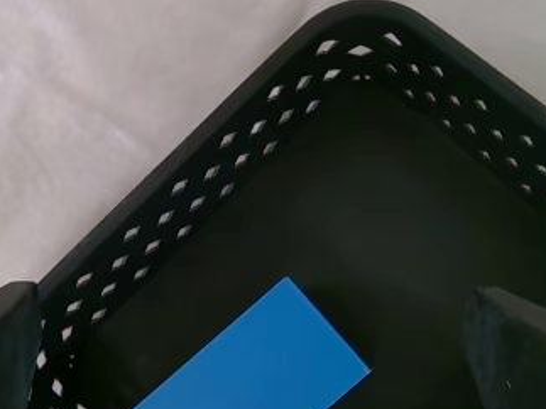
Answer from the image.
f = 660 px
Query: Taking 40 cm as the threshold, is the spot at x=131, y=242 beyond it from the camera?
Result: no
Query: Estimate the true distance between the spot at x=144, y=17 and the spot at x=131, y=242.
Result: 12.5 cm
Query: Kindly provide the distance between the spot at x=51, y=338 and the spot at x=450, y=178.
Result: 16.9 cm
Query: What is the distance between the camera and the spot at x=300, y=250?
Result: 27.0 cm
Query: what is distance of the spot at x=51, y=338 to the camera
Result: 24.4 cm
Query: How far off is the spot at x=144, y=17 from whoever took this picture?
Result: 30.6 cm
